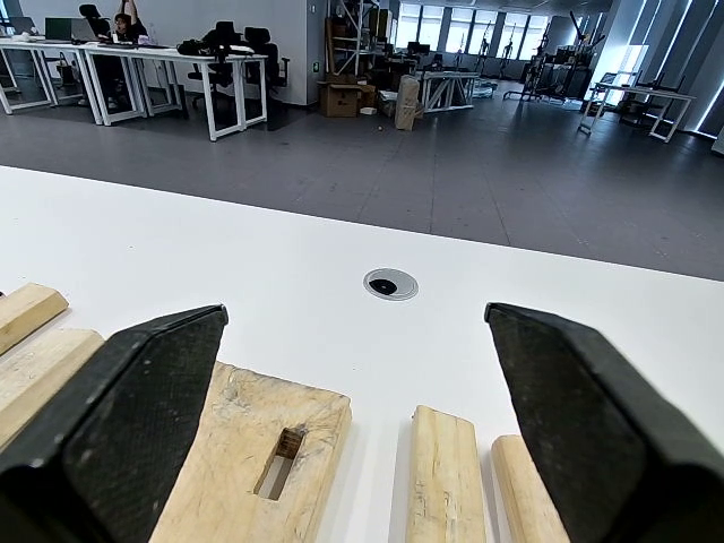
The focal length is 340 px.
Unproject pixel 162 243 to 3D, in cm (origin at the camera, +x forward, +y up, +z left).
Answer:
(39.7, 5.7, 22.6)

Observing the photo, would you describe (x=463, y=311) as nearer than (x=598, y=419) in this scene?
No

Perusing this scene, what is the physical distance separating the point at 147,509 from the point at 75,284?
0.35m

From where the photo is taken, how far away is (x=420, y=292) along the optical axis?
358mm

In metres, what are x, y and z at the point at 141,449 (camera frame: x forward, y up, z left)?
(0.063, -0.029, 0.040)

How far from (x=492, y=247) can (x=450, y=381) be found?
0.25m

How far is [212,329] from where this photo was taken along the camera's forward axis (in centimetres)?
9.1

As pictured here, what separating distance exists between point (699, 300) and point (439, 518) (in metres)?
0.43

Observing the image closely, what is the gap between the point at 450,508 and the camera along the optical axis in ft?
0.56

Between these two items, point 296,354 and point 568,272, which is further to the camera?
point 568,272

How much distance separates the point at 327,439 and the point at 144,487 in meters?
0.14

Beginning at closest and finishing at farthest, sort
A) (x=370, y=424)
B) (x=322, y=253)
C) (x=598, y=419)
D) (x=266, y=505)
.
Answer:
(x=598, y=419), (x=266, y=505), (x=370, y=424), (x=322, y=253)

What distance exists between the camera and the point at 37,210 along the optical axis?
1.438ft

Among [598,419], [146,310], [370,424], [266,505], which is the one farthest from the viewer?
[146,310]

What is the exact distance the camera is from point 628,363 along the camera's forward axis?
0.201ft

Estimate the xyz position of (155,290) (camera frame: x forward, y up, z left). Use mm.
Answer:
(329, 3, 194)

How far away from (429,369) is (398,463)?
0.08m

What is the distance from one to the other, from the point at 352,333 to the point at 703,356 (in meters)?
0.32

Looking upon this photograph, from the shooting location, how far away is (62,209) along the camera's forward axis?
0.44m

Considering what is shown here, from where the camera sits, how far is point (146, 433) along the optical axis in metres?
0.07

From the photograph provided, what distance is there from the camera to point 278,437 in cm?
18.9

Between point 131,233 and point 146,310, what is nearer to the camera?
point 146,310

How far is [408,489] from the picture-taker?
0.18 metres
